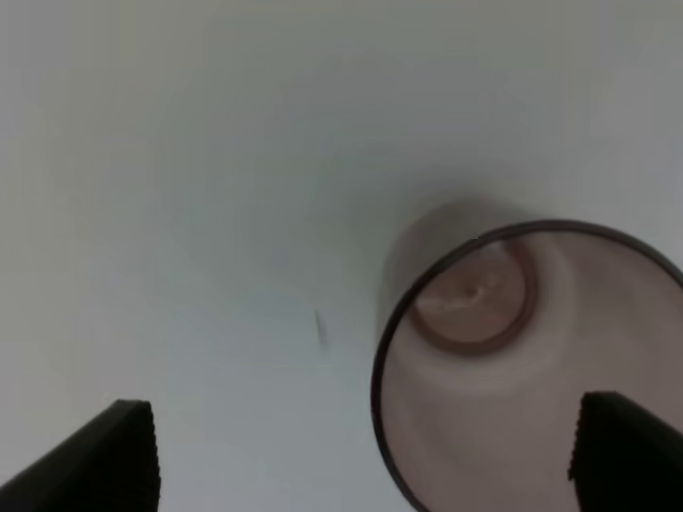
The mauve cup at <541, 314> is positioned to the gripper's right.
Only counting the approach direction, the mauve cup at <541, 314> is forward of the fingertip plane by 10.2 centimetres.
